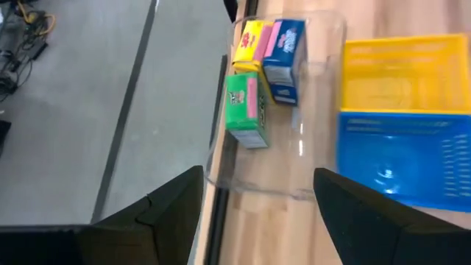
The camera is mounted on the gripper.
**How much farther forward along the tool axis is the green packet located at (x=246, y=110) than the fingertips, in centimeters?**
Around 18.7 cm

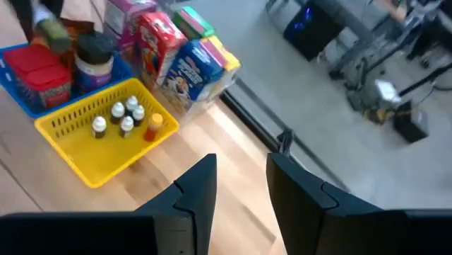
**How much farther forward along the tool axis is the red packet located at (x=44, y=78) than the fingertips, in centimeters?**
Around 18.7 cm

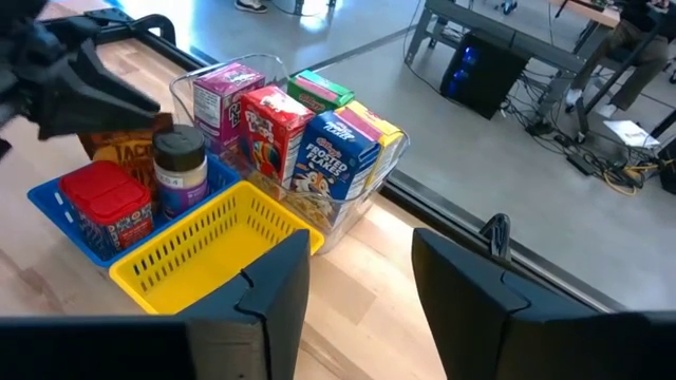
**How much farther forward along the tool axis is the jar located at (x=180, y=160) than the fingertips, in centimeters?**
Around 19.6 cm

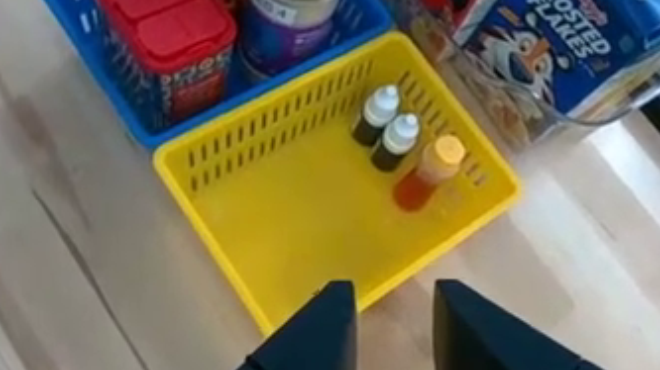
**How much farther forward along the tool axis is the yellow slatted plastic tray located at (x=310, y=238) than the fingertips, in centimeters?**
Around 22.9 cm

